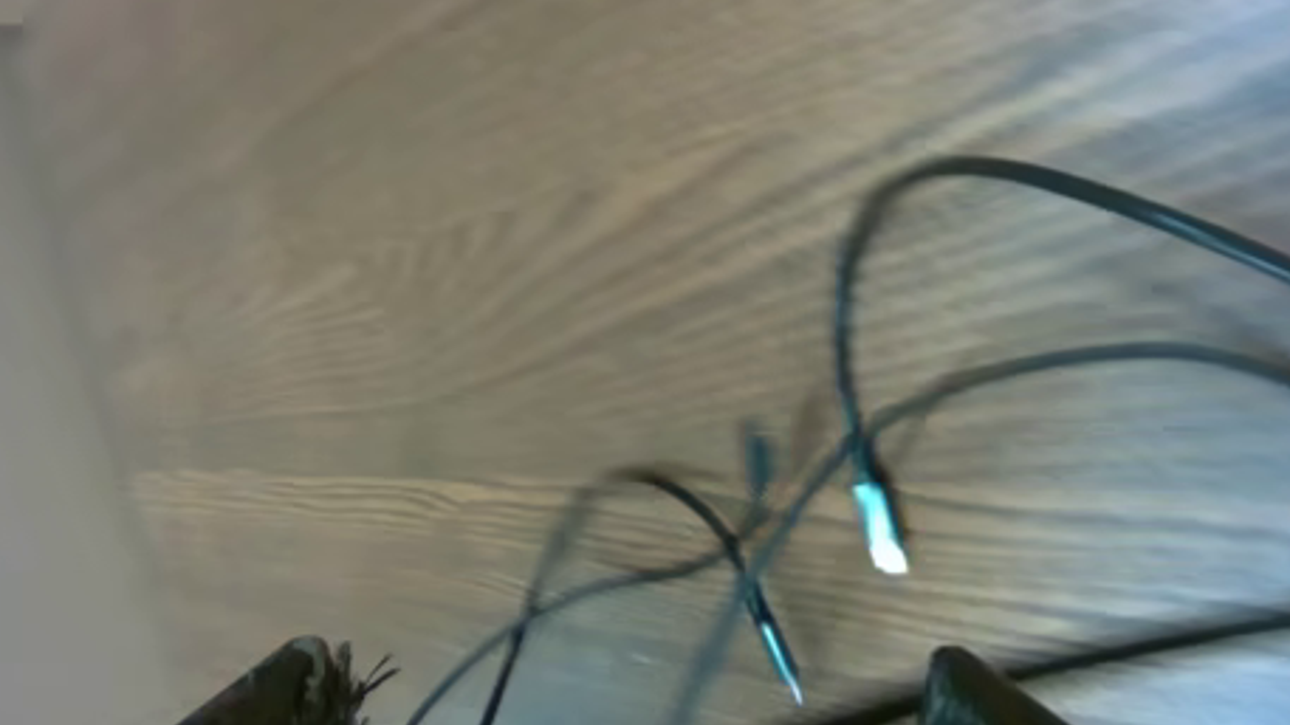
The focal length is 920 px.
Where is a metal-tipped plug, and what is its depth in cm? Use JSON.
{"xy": [884, 540], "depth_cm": 30.4}
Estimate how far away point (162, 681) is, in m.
0.842
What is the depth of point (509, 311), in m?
0.410
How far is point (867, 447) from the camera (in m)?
0.303
